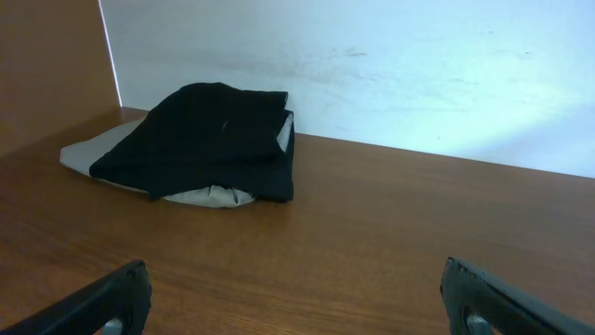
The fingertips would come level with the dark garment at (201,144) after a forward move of 35 centimetres.
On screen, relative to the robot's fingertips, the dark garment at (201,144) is higher.
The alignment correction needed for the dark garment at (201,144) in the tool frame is 15 centimetres left and 10 centimetres down.
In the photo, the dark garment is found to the left of the gripper.
